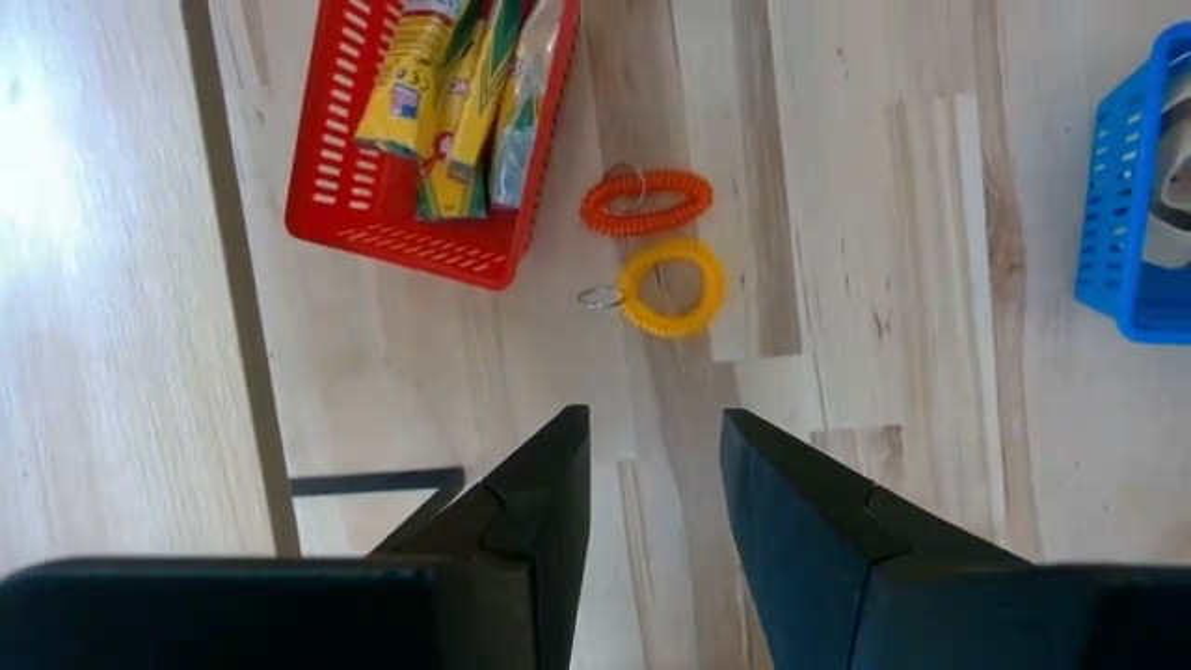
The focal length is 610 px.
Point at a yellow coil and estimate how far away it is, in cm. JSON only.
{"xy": [663, 326], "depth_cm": 30.7}
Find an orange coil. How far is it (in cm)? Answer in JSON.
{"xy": [618, 224], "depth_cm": 30.0}
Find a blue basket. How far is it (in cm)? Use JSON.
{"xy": [1110, 267], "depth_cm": 23.9}
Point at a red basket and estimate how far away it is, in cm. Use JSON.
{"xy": [348, 207], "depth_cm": 30.8}
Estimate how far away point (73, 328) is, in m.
0.197
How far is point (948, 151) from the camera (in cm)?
27.8
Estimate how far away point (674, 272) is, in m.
0.306
